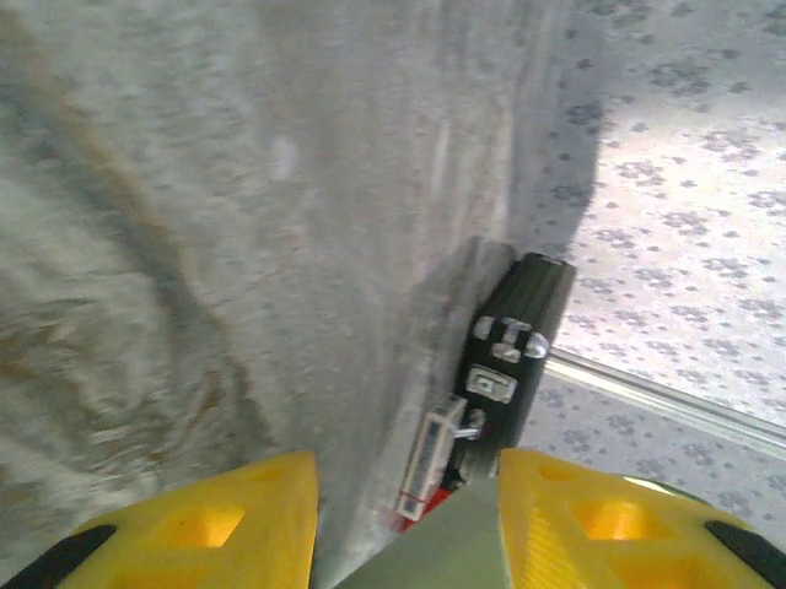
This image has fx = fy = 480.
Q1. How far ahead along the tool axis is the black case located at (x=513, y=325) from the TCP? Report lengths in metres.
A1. Around 0.288 metres.

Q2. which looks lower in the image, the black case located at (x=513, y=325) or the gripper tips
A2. The gripper tips.

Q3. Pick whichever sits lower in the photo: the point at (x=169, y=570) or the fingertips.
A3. The point at (x=169, y=570).

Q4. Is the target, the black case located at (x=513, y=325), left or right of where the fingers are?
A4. Right.

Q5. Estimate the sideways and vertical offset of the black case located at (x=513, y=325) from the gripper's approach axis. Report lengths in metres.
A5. Right 0.092 metres, down 0.127 metres.

